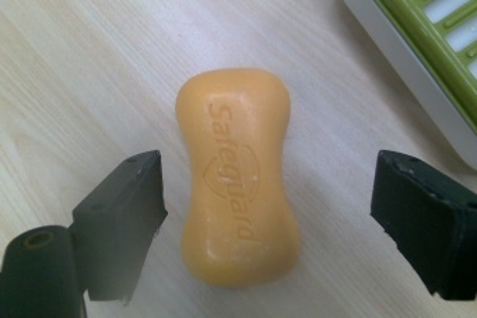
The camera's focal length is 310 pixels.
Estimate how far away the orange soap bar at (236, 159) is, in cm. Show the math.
Real span ~ 9.0 cm
Edges: (232, 68), (243, 285)
Span in pixels = sqrt((243 - 232)**2 + (285 - 68)**2) = 217 px
Distance from the camera = focal length * real span / span in pixels = 310 * 9.0 / 217 = 12.9 cm
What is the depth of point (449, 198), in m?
0.07
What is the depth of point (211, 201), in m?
0.12
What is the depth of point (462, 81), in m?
0.12
